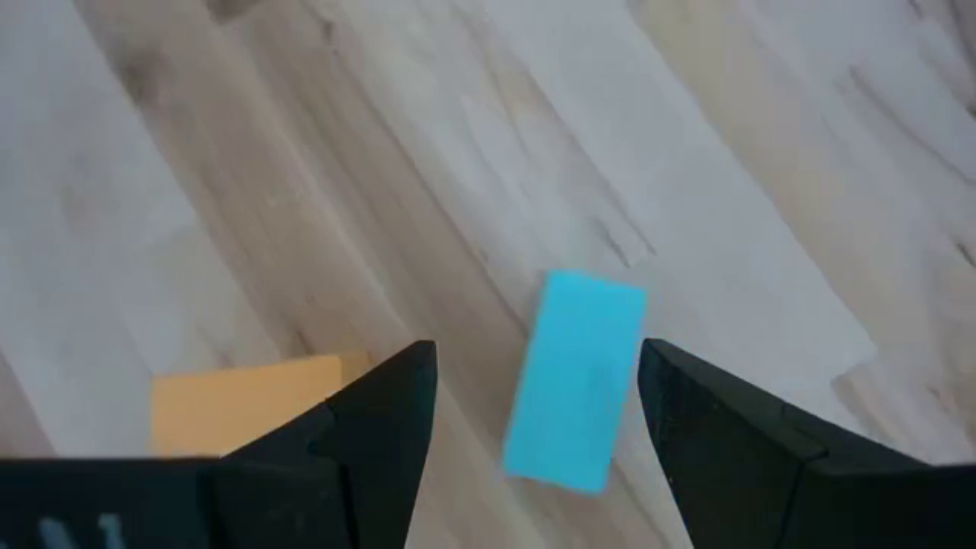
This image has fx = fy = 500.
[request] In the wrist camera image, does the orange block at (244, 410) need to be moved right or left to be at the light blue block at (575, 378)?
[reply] Right.
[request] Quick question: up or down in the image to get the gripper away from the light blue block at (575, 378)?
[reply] Up.
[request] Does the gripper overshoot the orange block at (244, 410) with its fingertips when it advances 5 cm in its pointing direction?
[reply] Yes.
